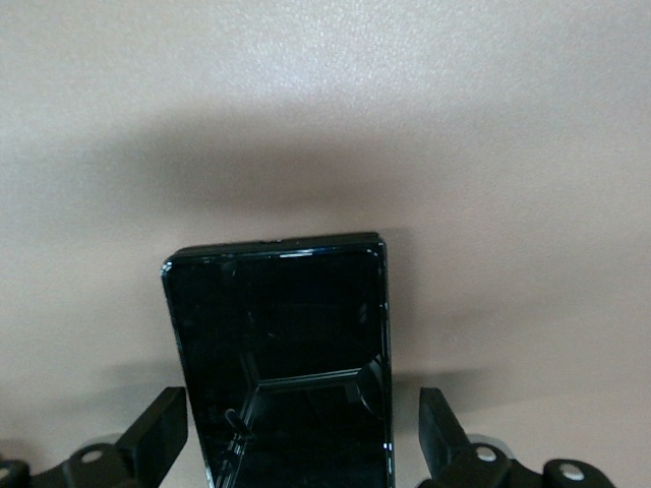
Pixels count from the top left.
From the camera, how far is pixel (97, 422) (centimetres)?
about 15.1 centimetres

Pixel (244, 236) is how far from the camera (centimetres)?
about 12.9 centimetres

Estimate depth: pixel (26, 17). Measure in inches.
about 4.2 inches

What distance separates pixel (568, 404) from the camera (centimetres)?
about 15.3 centimetres

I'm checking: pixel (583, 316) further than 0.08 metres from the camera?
yes

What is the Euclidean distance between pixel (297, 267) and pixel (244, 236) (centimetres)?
about 2.2 centimetres

